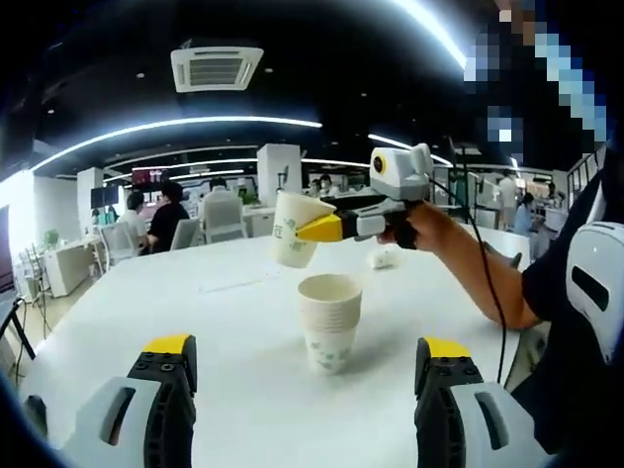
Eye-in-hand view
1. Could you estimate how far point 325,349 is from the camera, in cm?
roughly 21.1 centimetres
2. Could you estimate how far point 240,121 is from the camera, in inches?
roughly 150.4 inches
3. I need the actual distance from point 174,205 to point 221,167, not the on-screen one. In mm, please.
roughly 4420 millimetres
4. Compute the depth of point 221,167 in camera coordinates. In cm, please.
roughly 559.6 centimetres
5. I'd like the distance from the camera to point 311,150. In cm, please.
roughly 557.3 centimetres
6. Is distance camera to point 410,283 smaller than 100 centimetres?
yes
